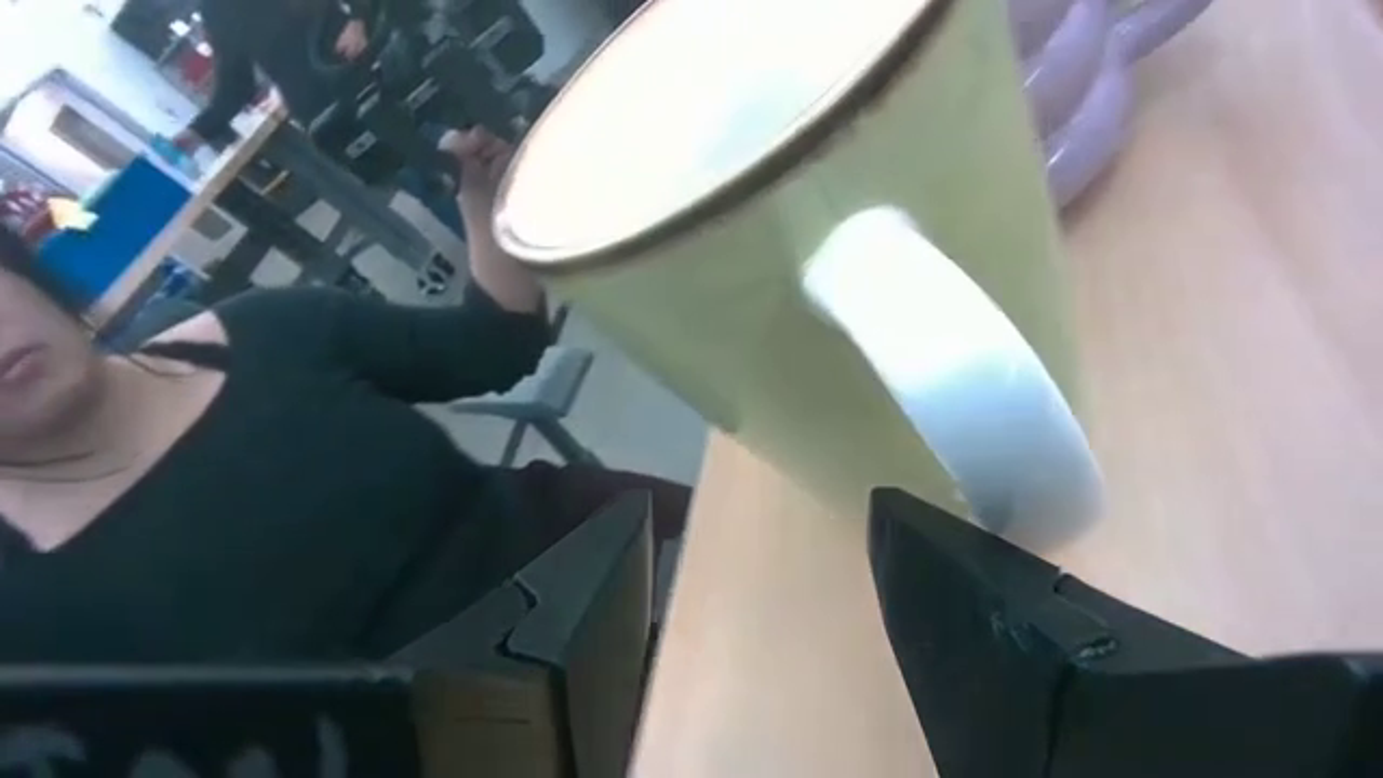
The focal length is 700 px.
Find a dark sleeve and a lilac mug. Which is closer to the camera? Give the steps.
Dark sleeve: pixel (454, 353), depth ≈ 78.4 cm
Lilac mug: pixel (1083, 39), depth ≈ 18.0 cm
Compare the depths: 18.0 < 78.4
Answer: lilac mug
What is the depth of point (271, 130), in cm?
256.0
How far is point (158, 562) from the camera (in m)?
0.600
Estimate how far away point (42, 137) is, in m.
3.112
